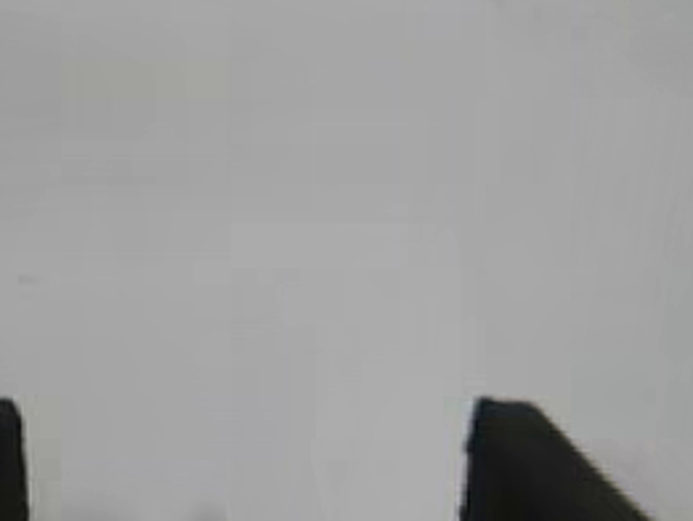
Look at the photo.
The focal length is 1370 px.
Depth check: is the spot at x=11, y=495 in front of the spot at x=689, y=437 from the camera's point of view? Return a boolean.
true
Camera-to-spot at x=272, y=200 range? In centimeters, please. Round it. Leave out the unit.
36
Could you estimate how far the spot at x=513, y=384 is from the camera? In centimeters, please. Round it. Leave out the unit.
35
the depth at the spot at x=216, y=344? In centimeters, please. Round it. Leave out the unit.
35
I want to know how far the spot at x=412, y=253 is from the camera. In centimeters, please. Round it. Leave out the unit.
36
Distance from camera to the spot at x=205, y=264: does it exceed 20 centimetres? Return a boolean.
true
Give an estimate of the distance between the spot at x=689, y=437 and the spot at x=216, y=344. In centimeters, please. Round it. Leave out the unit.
12
